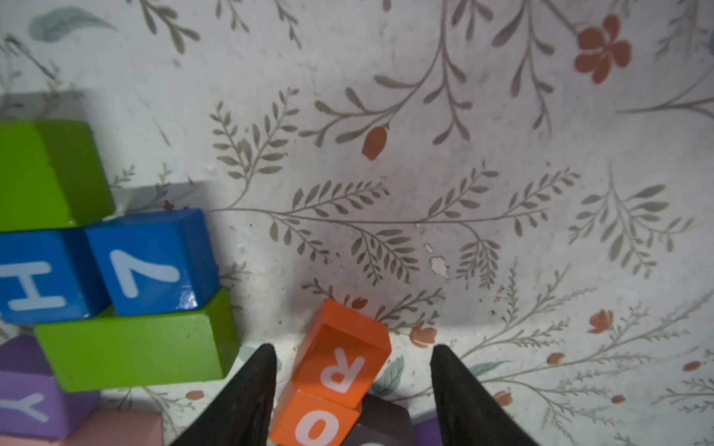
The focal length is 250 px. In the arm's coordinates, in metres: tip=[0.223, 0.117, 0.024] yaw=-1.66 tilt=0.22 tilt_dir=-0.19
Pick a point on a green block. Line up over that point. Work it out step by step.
Green block: pixel (110, 350)
Going straight down, the gripper lands at: (355, 362)
Gap right in the picture ~ -0.086 m
Gap up in the picture ~ 0.008 m
Picture right, in the arm's axes = (cos(yaw), sin(yaw)) = (cos(-1.66), sin(-1.66)) = (-0.089, -0.996)
Picture up, in the arm's axes = (-sin(yaw), cos(yaw)) = (0.996, -0.089)
Move = gap right * picture right + gap up * picture up = -0.086 * (-0.089, -0.996) + 0.008 * (0.996, -0.089) = (0.016, 0.085) m
Target = tip + move = (0.223, 0.117) + (0.016, 0.085) = (0.239, 0.202) m
Length of the move = sqrt(0.016**2 + 0.085**2) = 0.086 m
Already lined up (within 0.02 m)? 0.086 >= 0.02, so no
